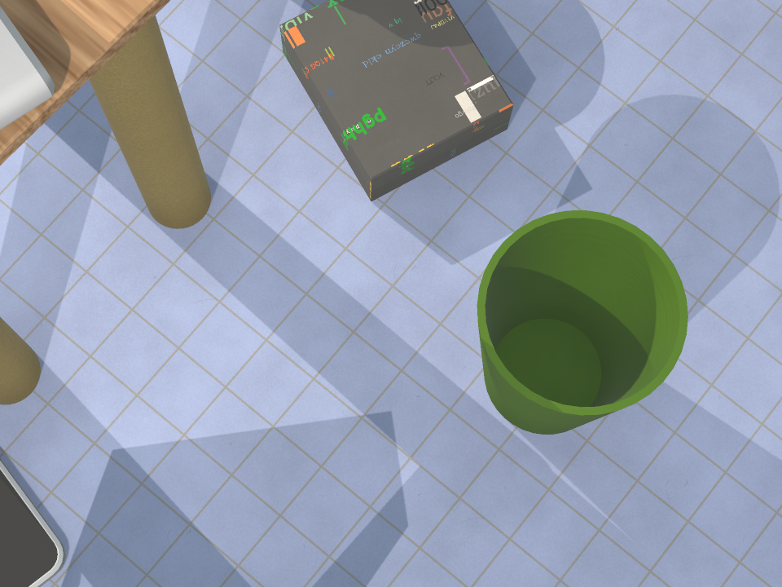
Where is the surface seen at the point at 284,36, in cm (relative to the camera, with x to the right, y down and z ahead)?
(-4.8, -11.5, 65.0)

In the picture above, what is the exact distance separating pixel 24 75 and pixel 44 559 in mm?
251

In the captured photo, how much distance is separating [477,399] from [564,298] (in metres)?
0.060

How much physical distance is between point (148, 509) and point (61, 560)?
0.042 meters

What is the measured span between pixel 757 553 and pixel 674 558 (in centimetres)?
3.6

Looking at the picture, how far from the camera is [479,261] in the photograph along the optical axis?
65.2cm

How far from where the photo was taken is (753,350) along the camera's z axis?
644mm

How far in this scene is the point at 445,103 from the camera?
0.638 metres

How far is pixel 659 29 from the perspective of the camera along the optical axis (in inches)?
26.91

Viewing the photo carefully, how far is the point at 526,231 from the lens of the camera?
53.8cm

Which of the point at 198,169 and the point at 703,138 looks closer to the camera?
the point at 198,169

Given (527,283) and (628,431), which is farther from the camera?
(628,431)

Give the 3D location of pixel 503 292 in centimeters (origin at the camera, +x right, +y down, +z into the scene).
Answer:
(4.5, 0.0, 57.7)

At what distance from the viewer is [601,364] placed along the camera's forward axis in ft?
2.084

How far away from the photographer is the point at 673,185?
26.12 inches

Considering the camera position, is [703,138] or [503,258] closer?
[503,258]

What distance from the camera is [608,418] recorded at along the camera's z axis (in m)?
0.635
